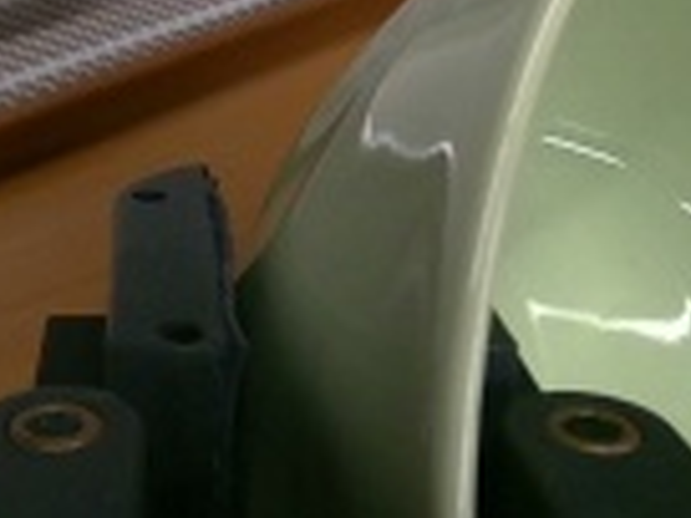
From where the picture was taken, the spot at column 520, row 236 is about 5.6 in away.
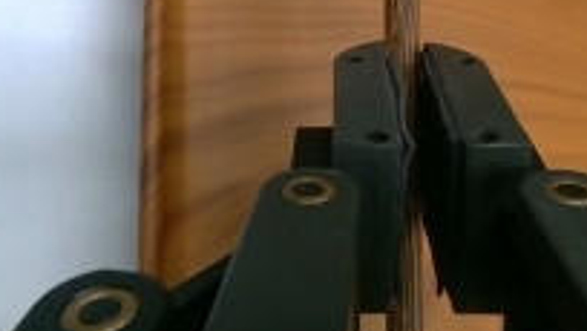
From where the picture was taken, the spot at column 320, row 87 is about 5.3 in away.
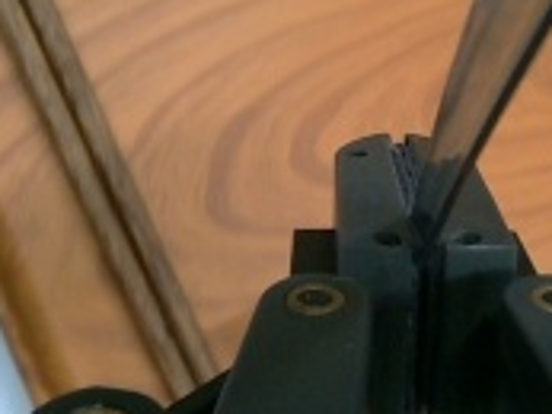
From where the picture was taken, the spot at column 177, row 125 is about 7.0 in away.
